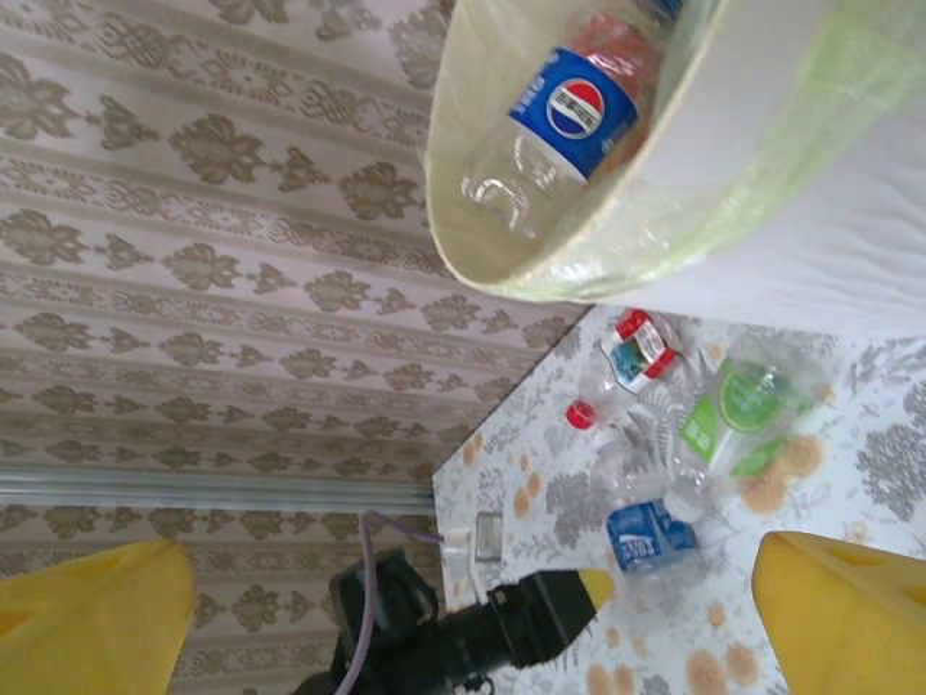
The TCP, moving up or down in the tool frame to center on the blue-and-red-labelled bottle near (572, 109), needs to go 61mm up.
